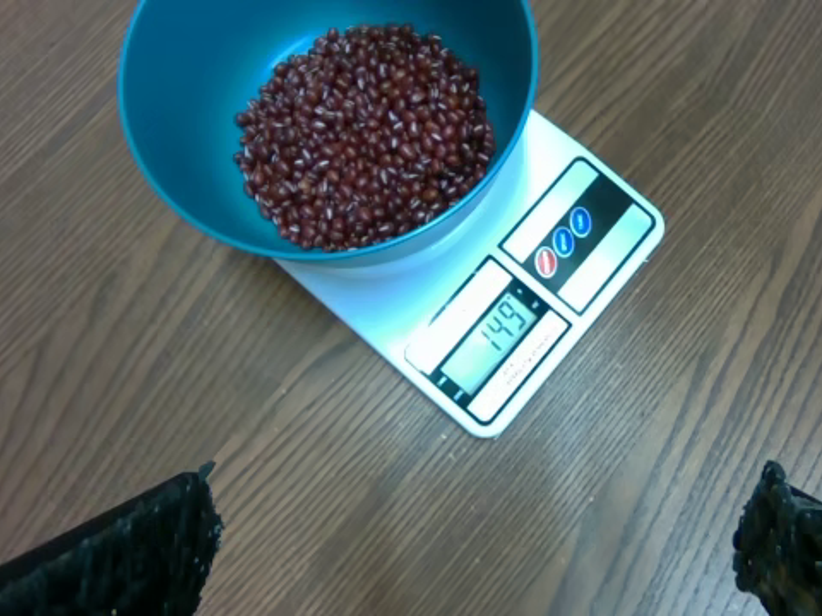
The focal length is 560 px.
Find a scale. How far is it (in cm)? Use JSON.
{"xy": [375, 320], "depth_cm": 27.8}
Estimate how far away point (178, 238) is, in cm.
31.3
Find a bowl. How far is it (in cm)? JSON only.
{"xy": [163, 103], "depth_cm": 23.7}
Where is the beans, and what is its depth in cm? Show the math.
Position in the image: (369, 134)
Opposite edges: (259, 206), (468, 66)
Apparent size = √((468 − 259)² + (206 − 66)²) = 252 px
Actual size ≈ 12.3 cm
Distance = focal length × actual size ÷ apparent size = 560 × 12.3 ÷ 252 = 27.3 cm
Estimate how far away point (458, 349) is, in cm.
27.7
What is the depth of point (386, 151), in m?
0.259
